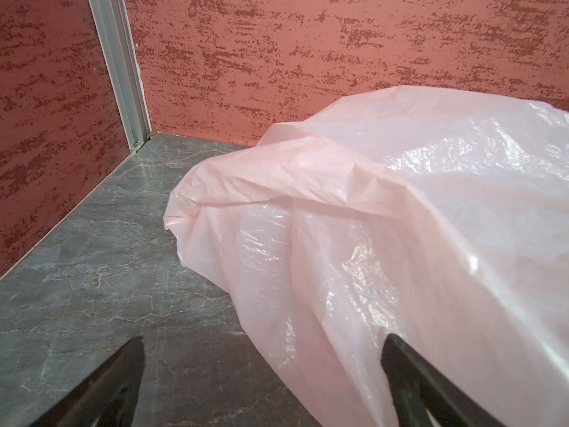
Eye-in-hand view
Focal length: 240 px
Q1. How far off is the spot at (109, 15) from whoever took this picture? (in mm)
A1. Its depth is about 319 mm.

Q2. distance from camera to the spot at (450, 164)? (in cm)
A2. Maybe 14.5 cm.

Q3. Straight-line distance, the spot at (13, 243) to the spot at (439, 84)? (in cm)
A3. My estimate is 59.4 cm.

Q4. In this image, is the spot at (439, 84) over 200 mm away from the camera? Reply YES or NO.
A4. YES.

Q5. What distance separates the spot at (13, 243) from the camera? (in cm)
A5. About 24.8 cm from the camera.

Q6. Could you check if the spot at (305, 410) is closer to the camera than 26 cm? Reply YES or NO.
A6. YES.

